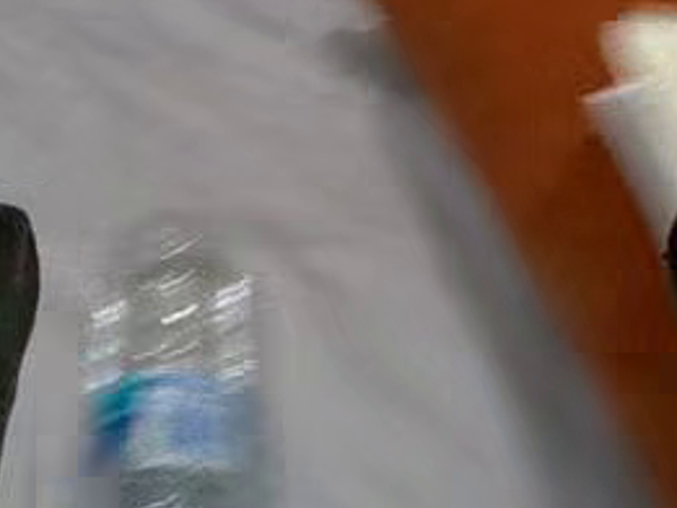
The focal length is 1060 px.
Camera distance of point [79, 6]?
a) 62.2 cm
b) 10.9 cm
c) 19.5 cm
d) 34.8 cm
a
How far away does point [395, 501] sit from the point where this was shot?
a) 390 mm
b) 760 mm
a
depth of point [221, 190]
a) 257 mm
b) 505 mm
b
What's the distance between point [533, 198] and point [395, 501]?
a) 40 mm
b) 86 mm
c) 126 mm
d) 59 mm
c
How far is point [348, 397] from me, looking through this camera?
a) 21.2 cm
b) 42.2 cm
b
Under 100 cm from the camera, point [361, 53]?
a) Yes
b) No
a
